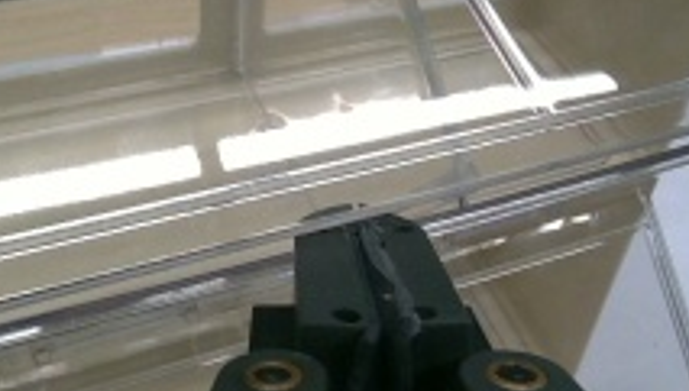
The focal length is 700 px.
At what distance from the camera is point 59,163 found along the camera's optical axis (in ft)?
0.725

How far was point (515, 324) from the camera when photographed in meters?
0.354

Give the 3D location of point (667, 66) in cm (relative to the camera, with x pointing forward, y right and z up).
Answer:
(24.8, 10.8, 4.3)

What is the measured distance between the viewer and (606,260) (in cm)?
28.8

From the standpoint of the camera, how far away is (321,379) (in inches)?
2.87

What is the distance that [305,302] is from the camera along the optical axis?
89mm

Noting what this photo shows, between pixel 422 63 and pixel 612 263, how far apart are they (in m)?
0.110

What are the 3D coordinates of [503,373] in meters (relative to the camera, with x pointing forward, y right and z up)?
(0.076, 0.017, -0.020)

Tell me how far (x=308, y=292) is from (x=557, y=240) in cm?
20.7

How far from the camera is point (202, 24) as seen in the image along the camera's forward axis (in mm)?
245

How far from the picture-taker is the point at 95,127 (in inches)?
9.07

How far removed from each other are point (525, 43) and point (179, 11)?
140mm

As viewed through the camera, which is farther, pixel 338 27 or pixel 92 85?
pixel 338 27

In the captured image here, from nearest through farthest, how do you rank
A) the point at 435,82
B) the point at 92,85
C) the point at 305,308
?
the point at 305,308 < the point at 92,85 < the point at 435,82

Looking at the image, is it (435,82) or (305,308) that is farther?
(435,82)

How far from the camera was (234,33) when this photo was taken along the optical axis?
9.82 inches

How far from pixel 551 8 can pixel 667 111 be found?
6.6 cm
